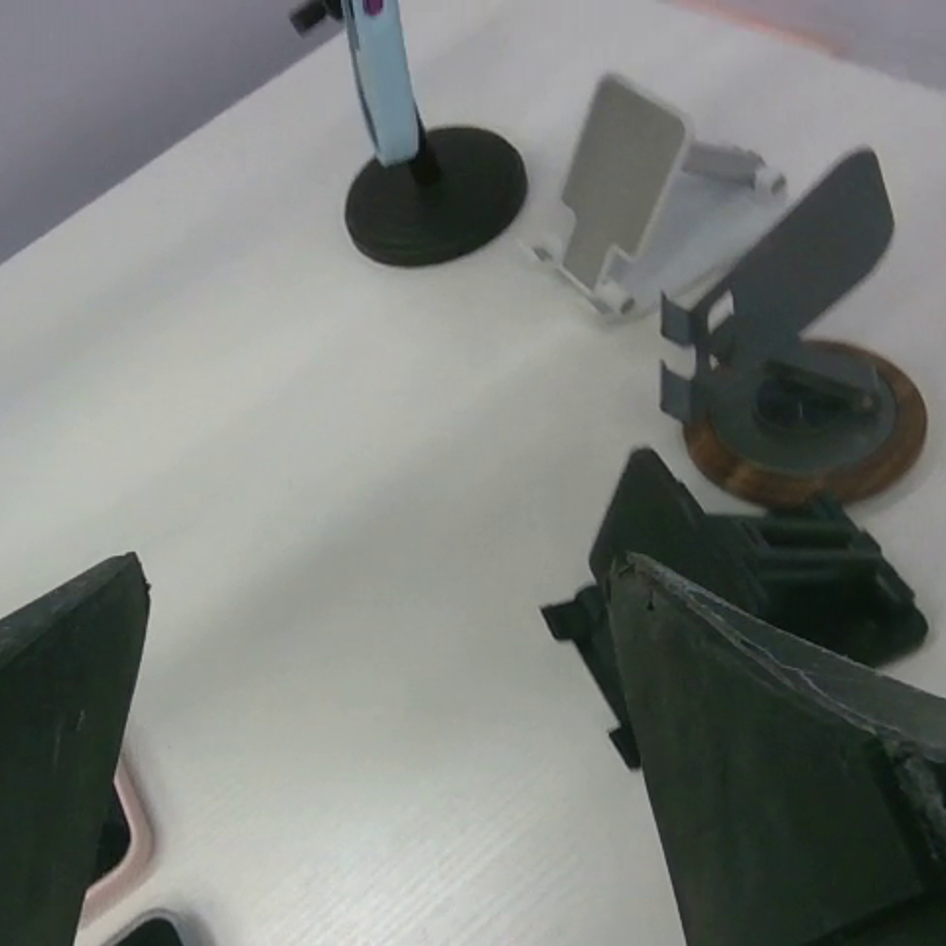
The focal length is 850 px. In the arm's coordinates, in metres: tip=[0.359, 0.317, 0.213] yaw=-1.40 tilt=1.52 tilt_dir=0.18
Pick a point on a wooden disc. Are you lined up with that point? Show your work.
Wooden disc: pixel (743, 475)
Going straight down, the gripper lands at: (528, 841)
Gap right in the picture ≈ 0.103 m
Gap up in the picture ≈ 0.129 m
Picture right, in the arm's axes = (cos(yaw), sin(yaw)) = (cos(-1.40), sin(-1.40)) = (0.170, -0.985)
Picture up, in the arm's axes = (-sin(yaw), cos(yaw)) = (0.985, 0.170)
Move = gap right × picture right + gap up × picture up = 0.103 × (0.170, -0.985) + 0.129 × (0.985, 0.170) = (0.145, -0.080) m
New position = tip + move = (0.359, 0.317) + (0.145, -0.080) = (0.504, 0.237) m
Length of the move = √(0.145² + (-0.080)²) = 0.166 m
Lined up (within 0.02 m)? 0.166 ≥ 0.02, so no
